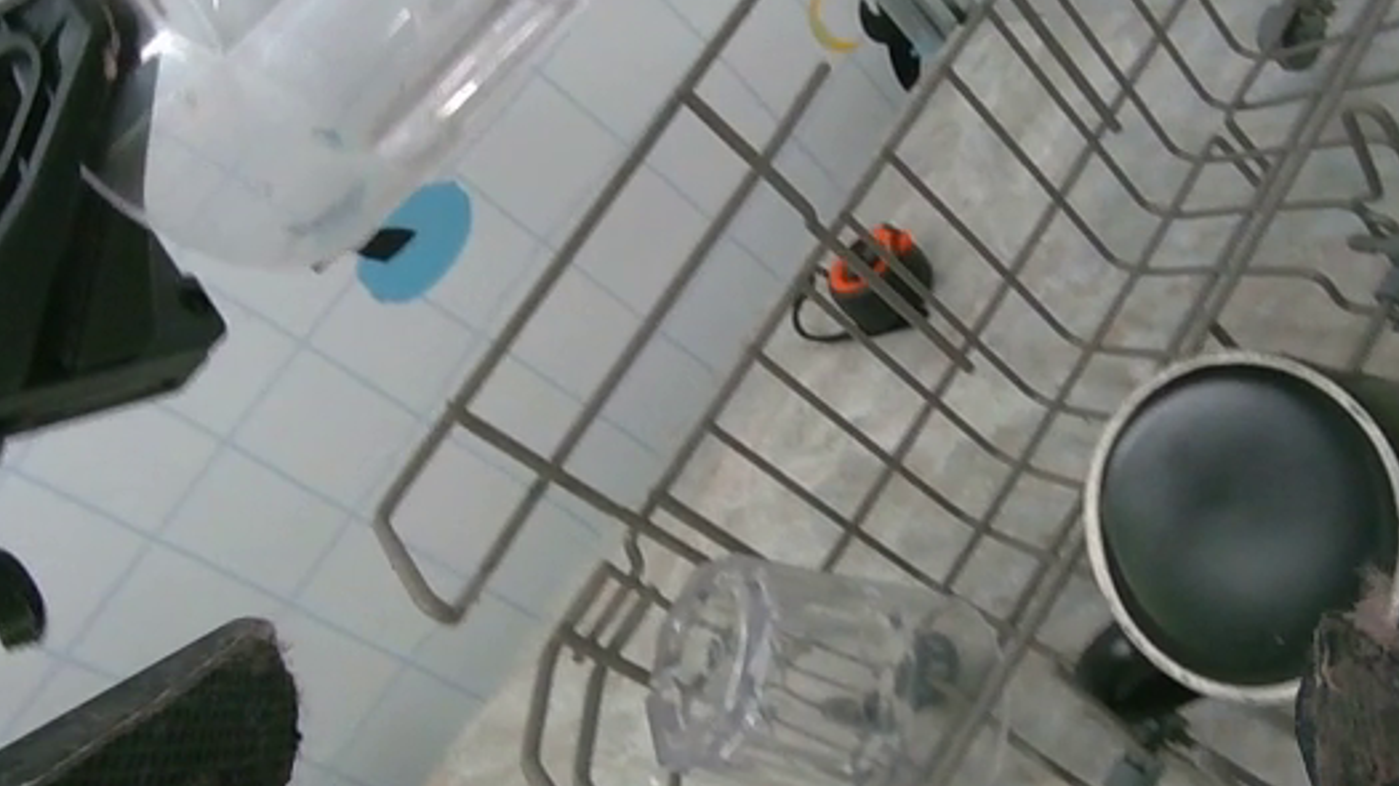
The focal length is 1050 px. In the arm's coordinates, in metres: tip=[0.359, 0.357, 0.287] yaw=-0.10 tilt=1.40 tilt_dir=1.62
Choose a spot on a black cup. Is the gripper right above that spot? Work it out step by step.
Black cup: pixel (1243, 520)
Spot straight below the gripper: below the picture
Offset right in the picture ≈ 0.009 m
Offset up in the picture ≈ 0.101 m
Picture right, in the arm's axes = (cos(yaw), sin(yaw)) = (cos(-0.10), sin(-0.10)) = (0.995, -0.100)
Picture up, in the arm's axes = (-sin(yaw), cos(yaw)) = (0.100, 0.995)
Move = offset right × picture right + offset up × picture up = 0.009 × (0.995, -0.100) + 0.101 × (0.100, 0.995) = (0.019, 0.100) m
Target = tip + move = (0.359, 0.357) + (0.019, 0.100) = (0.378, 0.457) m
Length of the move = √(0.019² + 0.100²) = 0.102 m
Lined up (within 0.02 m)? 0.102 ≥ 0.02, so no
